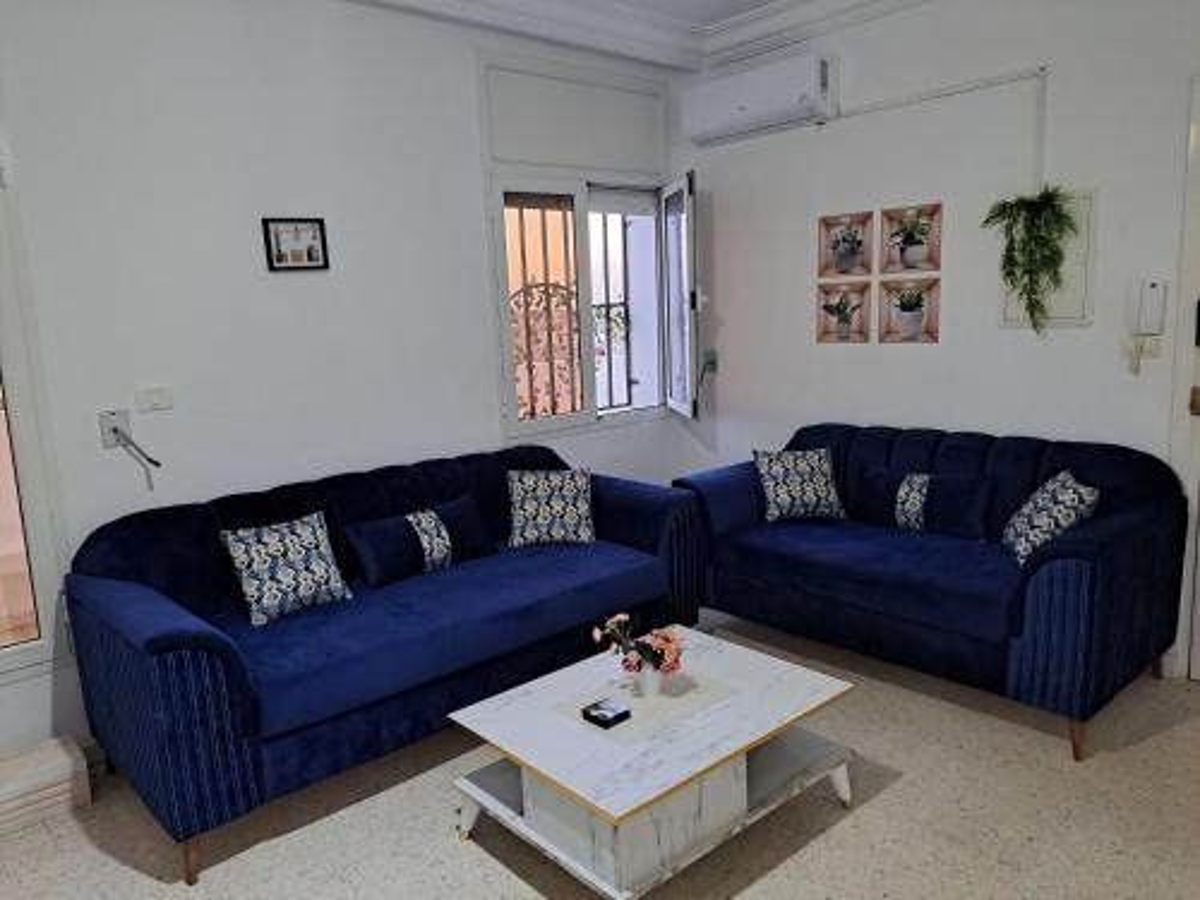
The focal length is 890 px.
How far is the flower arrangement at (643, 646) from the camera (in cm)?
245.3
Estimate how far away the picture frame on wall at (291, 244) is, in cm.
344.8
